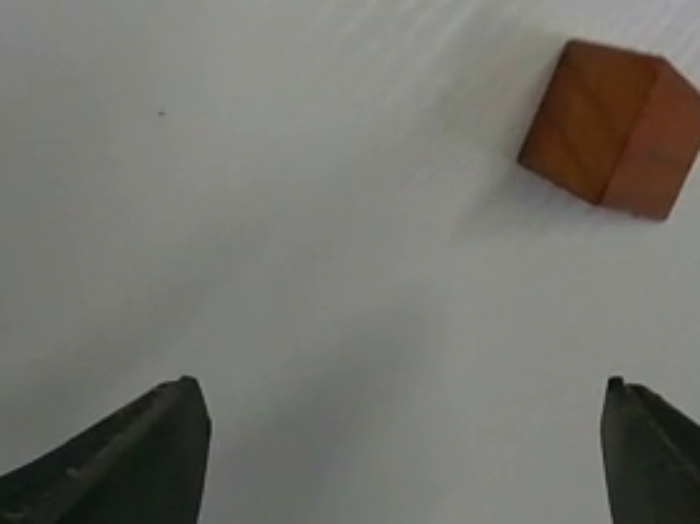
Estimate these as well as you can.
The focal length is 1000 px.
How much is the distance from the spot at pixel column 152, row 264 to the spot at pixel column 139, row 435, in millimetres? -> 86 millimetres
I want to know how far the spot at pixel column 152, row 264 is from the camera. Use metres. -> 0.206 metres
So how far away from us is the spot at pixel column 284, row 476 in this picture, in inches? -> 8.9 inches
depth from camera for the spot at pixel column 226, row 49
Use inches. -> 7.7 inches
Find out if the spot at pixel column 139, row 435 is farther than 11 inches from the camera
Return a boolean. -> false
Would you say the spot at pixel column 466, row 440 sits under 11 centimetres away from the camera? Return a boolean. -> false
